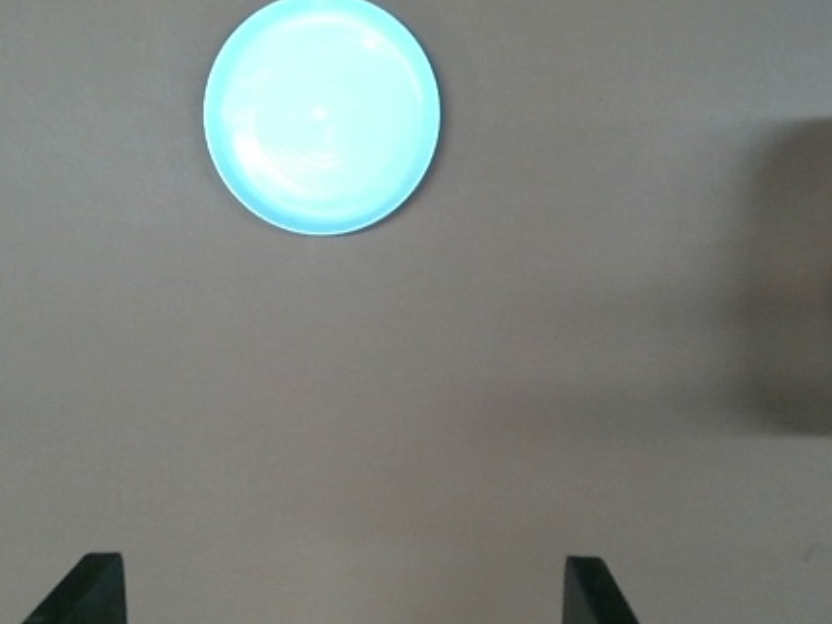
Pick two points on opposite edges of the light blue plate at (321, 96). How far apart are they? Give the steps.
Real span ≈ 18.5 cm
Opposite edges: (204, 114), (439, 114)
Apparent span = 439 - 204 = 235 px
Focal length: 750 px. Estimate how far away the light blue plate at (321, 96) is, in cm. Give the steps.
Distance = focal length × real span / apparent span = 750 × 18.5 / 235 = 59.0 cm
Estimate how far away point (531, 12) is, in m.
0.580
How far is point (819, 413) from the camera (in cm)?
61.4
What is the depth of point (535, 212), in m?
0.601
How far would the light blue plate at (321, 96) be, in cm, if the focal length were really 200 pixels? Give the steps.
Distance = focal length × real span / apparent span = 200 × 18.5 / 235 = 15.7 cm
